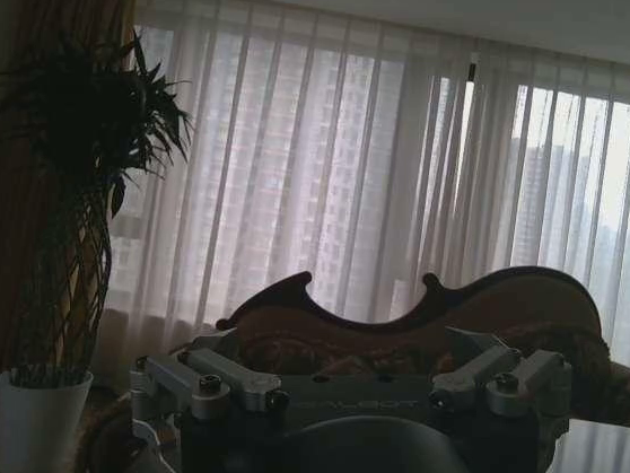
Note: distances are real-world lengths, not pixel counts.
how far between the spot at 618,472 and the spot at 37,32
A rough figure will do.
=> ~290 centimetres.
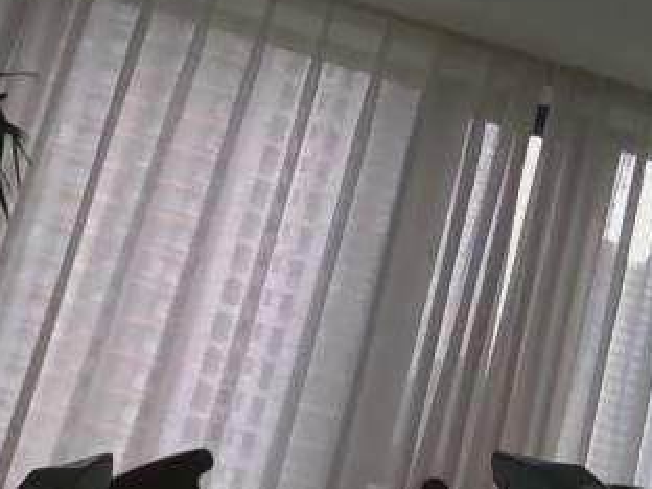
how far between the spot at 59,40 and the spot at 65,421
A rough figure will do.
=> ~118 centimetres.
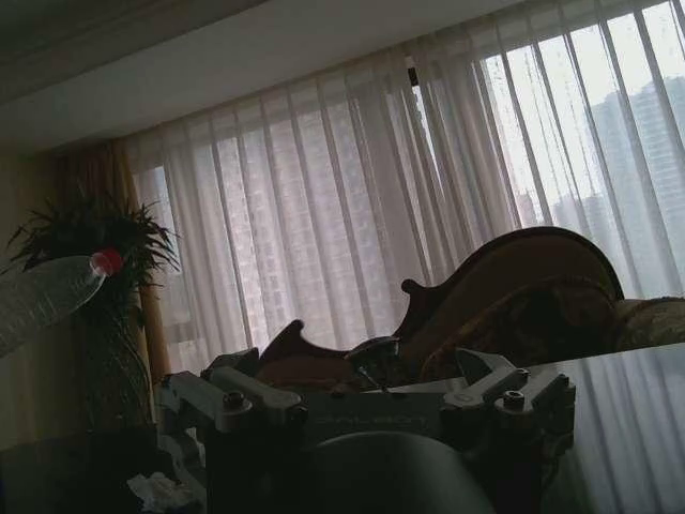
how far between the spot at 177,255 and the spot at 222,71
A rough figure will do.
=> ~123 centimetres.
